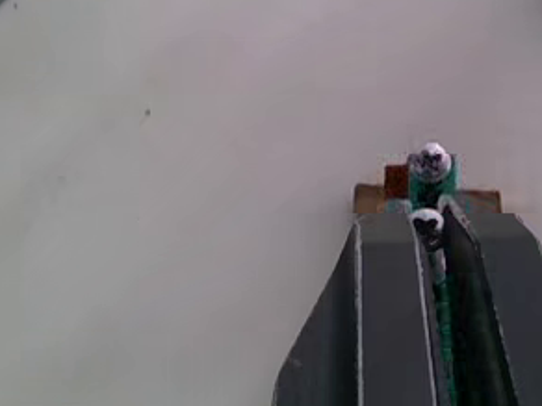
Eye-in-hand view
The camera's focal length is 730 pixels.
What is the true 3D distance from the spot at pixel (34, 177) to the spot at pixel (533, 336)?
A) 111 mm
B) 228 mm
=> A) 111 mm
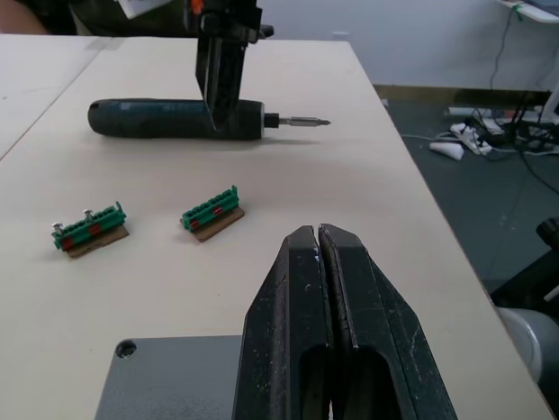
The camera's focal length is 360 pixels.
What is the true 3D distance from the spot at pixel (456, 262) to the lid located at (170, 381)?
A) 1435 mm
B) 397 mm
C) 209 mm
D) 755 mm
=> C) 209 mm
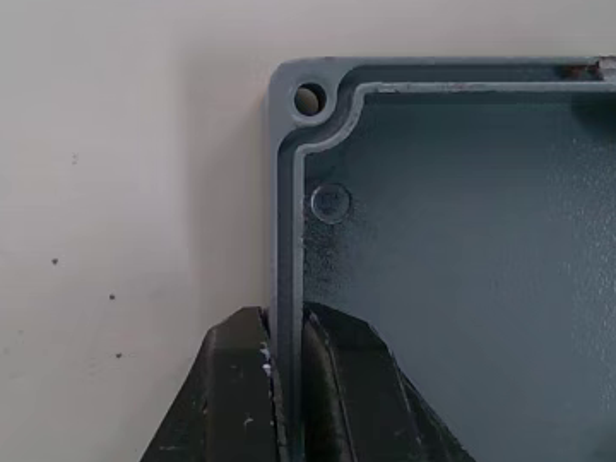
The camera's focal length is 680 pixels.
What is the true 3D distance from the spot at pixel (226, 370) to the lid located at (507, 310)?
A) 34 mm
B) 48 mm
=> B) 48 mm
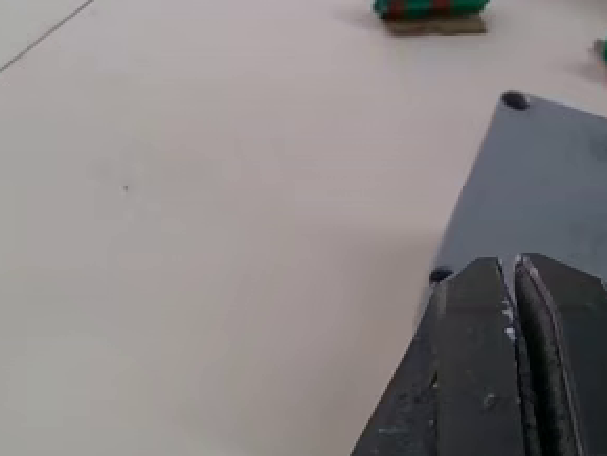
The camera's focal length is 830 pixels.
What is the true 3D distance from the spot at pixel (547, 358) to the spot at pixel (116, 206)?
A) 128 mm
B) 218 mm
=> B) 218 mm
